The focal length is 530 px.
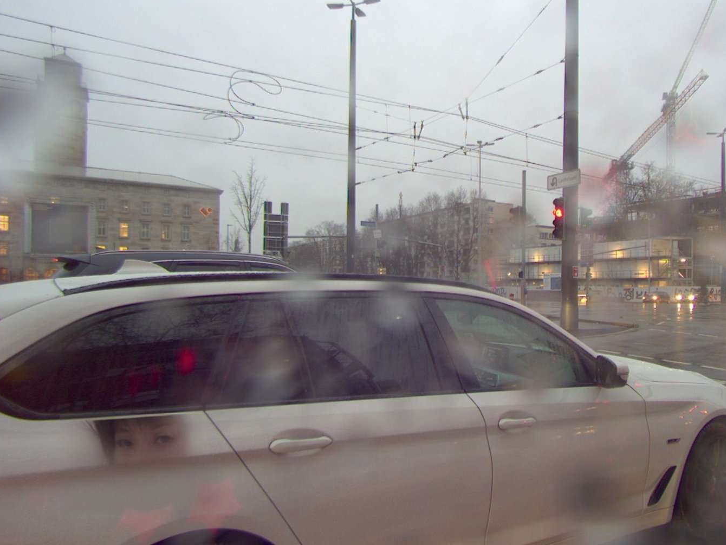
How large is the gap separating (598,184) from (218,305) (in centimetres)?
1394

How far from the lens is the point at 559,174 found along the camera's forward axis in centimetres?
1439

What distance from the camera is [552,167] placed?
14511mm

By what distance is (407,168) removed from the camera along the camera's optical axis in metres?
23.2

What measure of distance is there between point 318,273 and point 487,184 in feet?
44.5

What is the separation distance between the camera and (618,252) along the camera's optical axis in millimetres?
75431

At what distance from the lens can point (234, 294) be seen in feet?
6.72

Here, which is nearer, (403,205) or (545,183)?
(545,183)

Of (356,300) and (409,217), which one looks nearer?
(356,300)

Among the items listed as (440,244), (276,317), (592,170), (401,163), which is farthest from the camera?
(440,244)

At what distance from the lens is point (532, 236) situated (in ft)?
48.6

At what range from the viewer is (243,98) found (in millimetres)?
1967

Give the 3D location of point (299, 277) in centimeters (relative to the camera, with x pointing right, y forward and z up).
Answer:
(-26, 221, -2)

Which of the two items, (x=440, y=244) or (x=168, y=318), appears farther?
(x=440, y=244)

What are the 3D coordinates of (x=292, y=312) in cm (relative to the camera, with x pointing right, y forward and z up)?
(-28, 217, -15)

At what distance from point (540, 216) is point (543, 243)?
0.77 meters

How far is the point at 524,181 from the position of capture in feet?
48.7

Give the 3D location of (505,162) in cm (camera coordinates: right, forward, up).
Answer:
(399, 1469, 296)

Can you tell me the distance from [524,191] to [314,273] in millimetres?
13690

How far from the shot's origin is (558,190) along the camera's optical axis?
14.4m

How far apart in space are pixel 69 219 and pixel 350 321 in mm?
53724

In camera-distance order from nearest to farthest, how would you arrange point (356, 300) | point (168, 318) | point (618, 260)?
point (168, 318) < point (356, 300) < point (618, 260)

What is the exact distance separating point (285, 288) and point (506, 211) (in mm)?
13643
